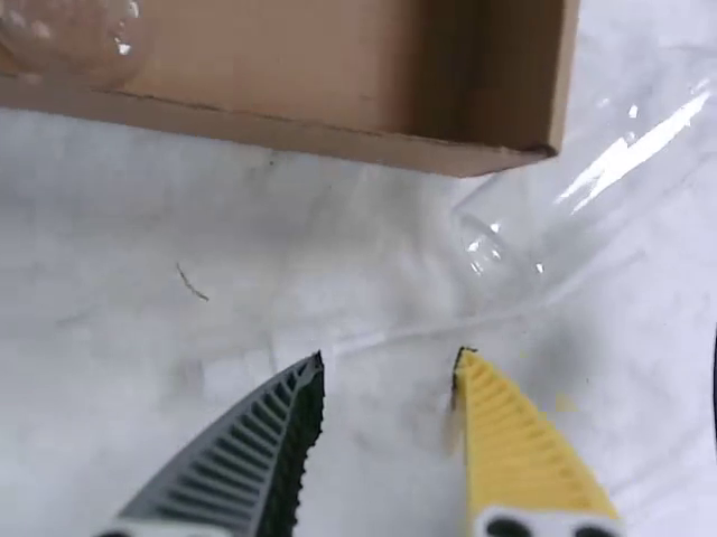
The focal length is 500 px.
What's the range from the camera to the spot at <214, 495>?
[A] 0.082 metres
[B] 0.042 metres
[A]
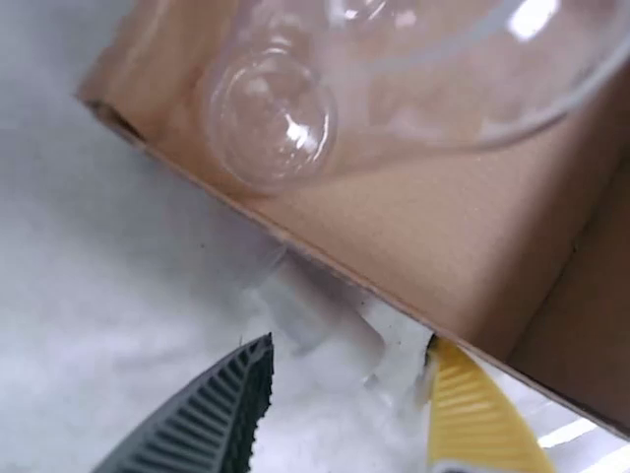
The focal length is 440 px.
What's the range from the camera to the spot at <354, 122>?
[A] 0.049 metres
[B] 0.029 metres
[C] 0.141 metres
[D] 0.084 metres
[C]
